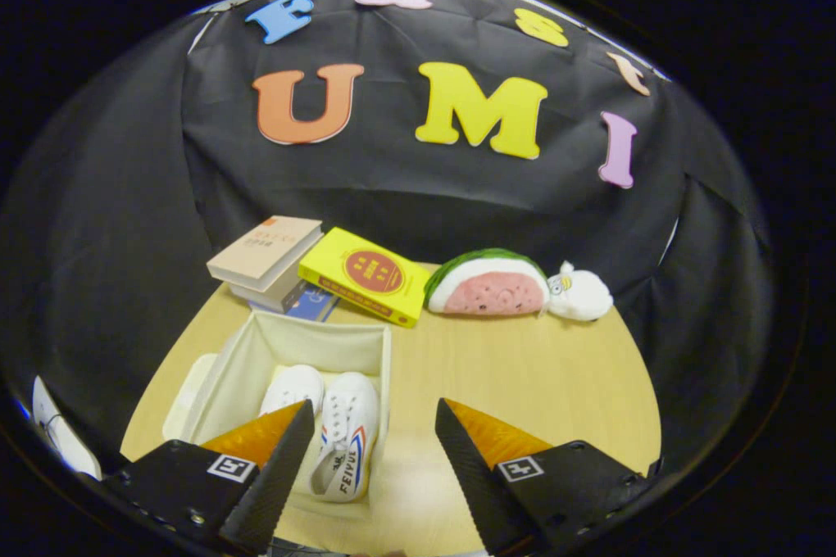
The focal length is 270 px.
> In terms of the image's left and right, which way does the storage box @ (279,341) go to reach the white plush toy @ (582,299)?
right
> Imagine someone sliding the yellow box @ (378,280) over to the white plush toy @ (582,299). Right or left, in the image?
right
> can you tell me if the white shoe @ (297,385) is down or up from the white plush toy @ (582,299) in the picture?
down
